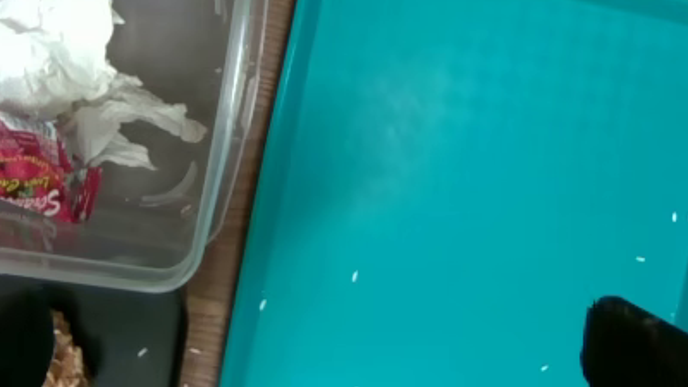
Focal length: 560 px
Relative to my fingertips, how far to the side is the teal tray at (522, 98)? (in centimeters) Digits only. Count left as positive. -13.0
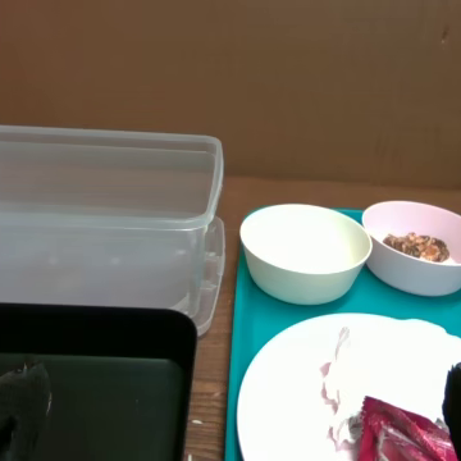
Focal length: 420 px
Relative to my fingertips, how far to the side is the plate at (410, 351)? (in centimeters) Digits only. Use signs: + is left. -12.1
